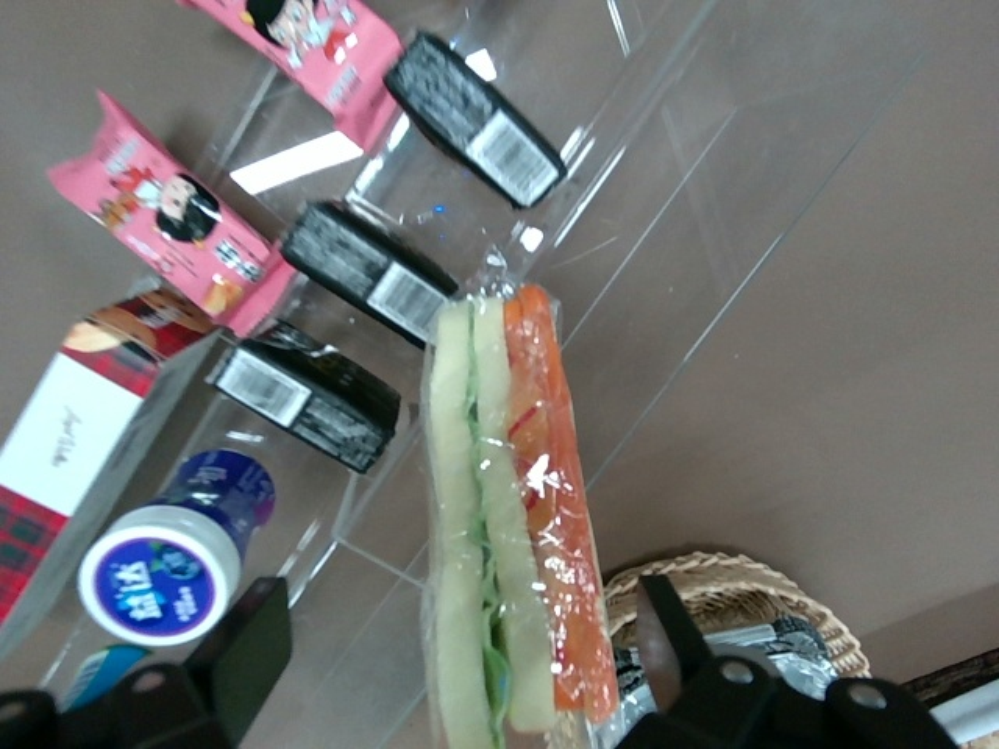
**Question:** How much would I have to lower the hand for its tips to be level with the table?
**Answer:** 0.25 metres

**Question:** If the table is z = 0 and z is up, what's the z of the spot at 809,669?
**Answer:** 0.09 metres

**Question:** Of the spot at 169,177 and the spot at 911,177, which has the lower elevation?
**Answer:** the spot at 911,177

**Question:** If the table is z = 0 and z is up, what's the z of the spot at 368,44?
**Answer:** 0.07 metres

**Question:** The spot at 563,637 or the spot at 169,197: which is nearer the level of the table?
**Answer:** the spot at 169,197

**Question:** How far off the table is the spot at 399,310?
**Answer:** 0.14 metres

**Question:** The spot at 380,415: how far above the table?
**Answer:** 0.14 metres

